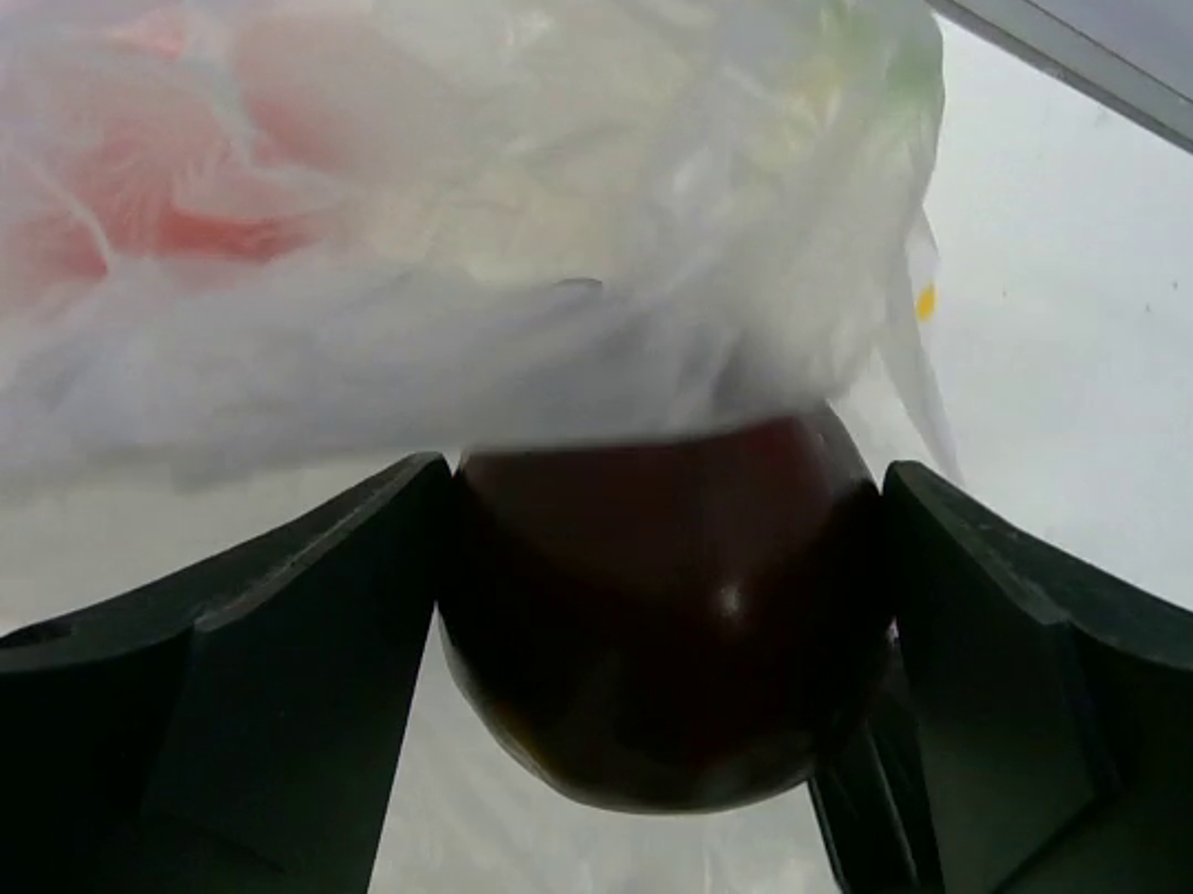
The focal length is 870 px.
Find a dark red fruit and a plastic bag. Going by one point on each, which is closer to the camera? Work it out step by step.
Dark red fruit: at (667, 611), depth ~ 11.4 cm
Plastic bag: at (523, 140), depth ~ 29.1 cm
Comparison: 11.4 < 29.1
Closer to the camera: dark red fruit
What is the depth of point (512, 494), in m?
0.126
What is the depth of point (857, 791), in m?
0.232
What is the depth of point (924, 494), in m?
0.124
